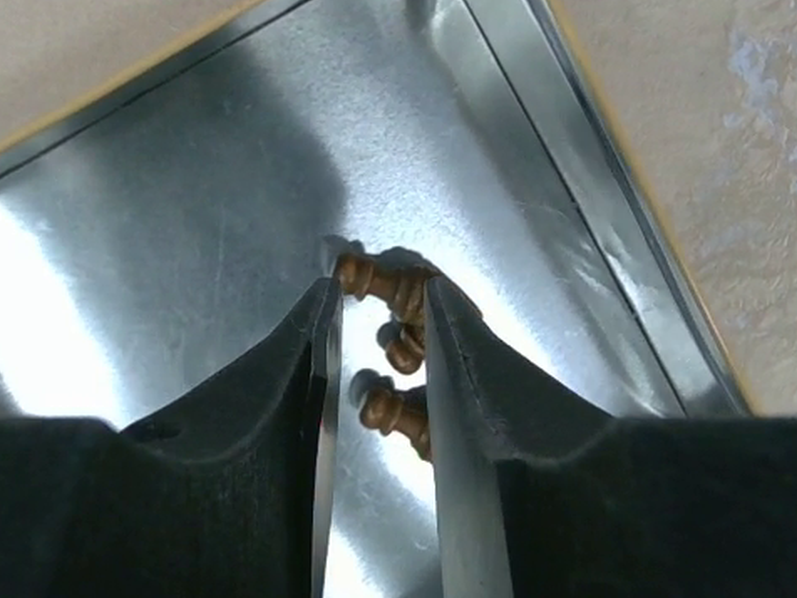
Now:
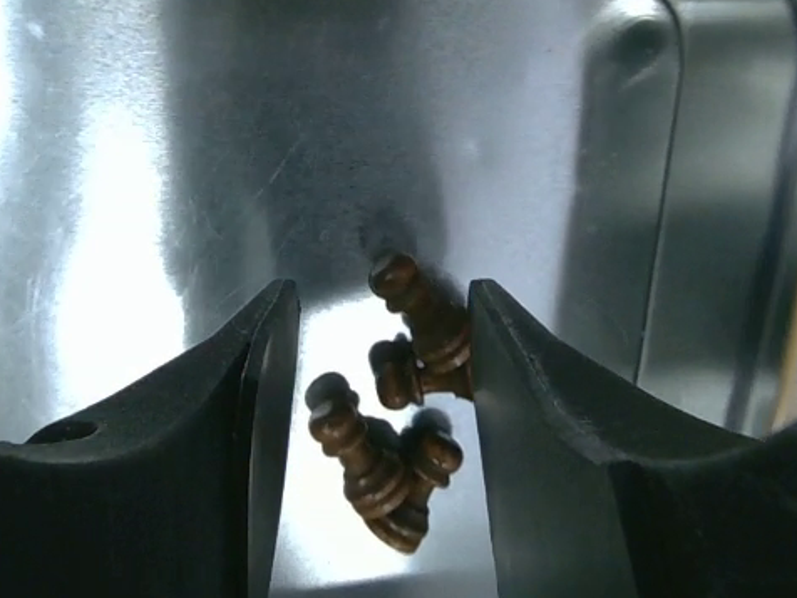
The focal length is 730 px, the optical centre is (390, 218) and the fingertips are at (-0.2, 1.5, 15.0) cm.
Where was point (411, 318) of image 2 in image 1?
[381, 297]
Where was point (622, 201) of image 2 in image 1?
[487, 115]
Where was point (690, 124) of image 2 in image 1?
[492, 28]
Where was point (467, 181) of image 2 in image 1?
[361, 173]
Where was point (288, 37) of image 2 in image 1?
[171, 155]
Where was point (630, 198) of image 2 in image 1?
[491, 109]
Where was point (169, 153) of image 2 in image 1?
[138, 283]
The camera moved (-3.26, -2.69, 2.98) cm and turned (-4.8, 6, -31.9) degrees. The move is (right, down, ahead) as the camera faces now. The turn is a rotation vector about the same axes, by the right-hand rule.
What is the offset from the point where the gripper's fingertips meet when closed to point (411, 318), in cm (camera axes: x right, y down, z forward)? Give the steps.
In image 1: (381, 297)
Lens distortion: small
Without the rotation = (381, 297) rotated by (4.8, -6, 31.9) degrees = (284, 201)
Disparity in x = 284 − 411 = -127 px
Pixels from centre = 284 − 390 = -106 px
Depth = (focal length × move right − pixels from centre × move ahead) / disparity = (730 × (-3.26) − (-106) × 2.98) / (-127) = (-2379.8 − (-315.88)) / (-127) = -2063.92 / (-127) = 16.3 cm
Right of the camera = (x − centre x) × depth / focal length = (411 − 390) × 16.3 / 730 = 0.5 cm
Down from the camera = (y − centre y) × depth / focal length = (318 − 218) × 16.3 / 730 = 2.2 cm
Offset = (right, down, depth) − fingertips = (0.5, 2.2, 16.3) − (-0.2, 1.5, 15.0) = (0.7, 0.7, 1.3) cm
If I closed now, would that point be between the fingertips? maybe
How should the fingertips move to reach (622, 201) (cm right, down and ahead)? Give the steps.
In image 1: (487, 115)
Lens distortion: small
Without the rotation = (487, 115) rotated by (4.8, -6, 31.9) degrees = (471, 103)
Disparity in x = 471 − 622 = -151 px
Pixels from centre = 471 − 390 = 81 px
Depth = (focal length × move right − pixels from centre × move ahead) / disparity = (730 × (-3.26) − 81 × 2.98) / (-151) = (-2379.8 − 241.38) / (-151) = -2621.18 / (-151) = 17.4 cm
Right of the camera = (x − centre x) × depth / focal length = (622 − 390) × 17.4 / 730 = 5.5 cm
Down from the camera = (y − centre y) × depth / focal length = (201 − 218) × 17.4 / 730 = -0.4 cm
Offset = (right, down, depth) − fingertips = (5.5, -0.4, 17.4) − (-0.2, 1.5, 15.0) = (5.7, -1.9, 2.4) cm
If I closed now, would that point be between the fingertips? no
